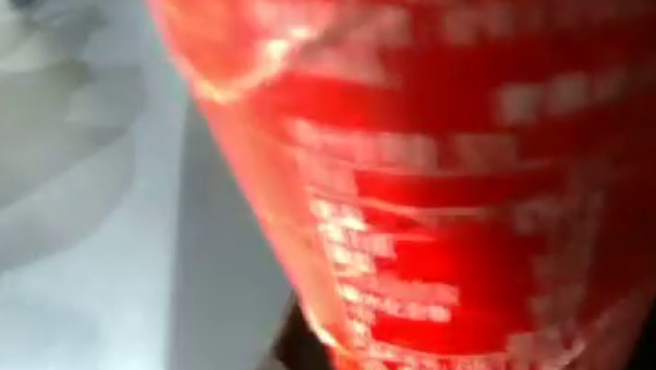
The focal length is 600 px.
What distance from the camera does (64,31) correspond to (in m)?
0.34

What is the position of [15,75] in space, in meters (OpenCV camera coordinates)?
(-0.149, -0.052, 0.318)

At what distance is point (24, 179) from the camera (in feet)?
0.88

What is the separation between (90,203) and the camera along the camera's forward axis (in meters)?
0.25

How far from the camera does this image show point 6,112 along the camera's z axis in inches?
11.81

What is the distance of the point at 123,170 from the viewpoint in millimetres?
261

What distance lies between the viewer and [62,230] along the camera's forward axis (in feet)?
0.80

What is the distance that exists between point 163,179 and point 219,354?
0.09 metres

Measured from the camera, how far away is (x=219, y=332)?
0.648 feet

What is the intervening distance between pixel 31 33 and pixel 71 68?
45 mm

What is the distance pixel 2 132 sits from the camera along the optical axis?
0.29 m

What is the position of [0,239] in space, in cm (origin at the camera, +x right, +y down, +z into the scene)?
(-12.1, 2.1, 24.6)

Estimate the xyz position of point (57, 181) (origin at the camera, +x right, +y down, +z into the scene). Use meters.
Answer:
(-0.108, -0.001, 0.263)

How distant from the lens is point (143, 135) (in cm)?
27.3
